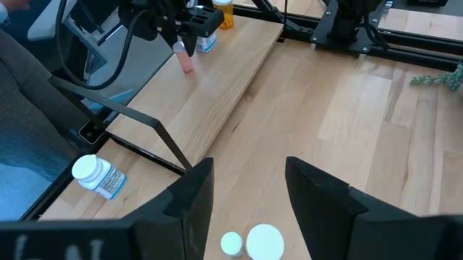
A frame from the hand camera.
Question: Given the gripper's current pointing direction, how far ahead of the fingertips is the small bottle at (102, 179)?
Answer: I'd say 21.7 cm.

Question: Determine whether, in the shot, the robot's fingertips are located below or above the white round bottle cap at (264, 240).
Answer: In the shot, the robot's fingertips are above the white round bottle cap at (264, 240).

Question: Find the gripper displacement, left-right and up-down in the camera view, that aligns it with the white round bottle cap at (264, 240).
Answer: Go 3.0 cm right and 17.0 cm down.

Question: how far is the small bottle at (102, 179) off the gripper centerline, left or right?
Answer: Just about 21.3 cm left.

